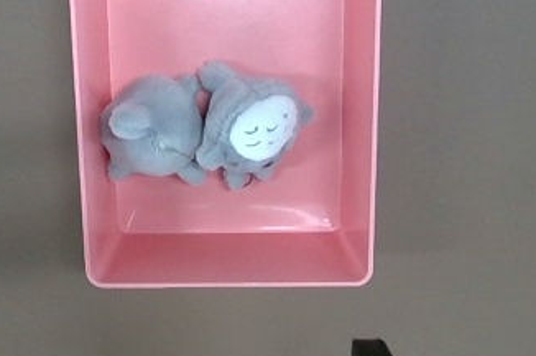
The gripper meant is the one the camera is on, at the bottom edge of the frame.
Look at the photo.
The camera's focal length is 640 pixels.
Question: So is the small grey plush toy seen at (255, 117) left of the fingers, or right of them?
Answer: Right

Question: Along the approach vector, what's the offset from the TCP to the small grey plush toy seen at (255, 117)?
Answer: ~37.7 cm

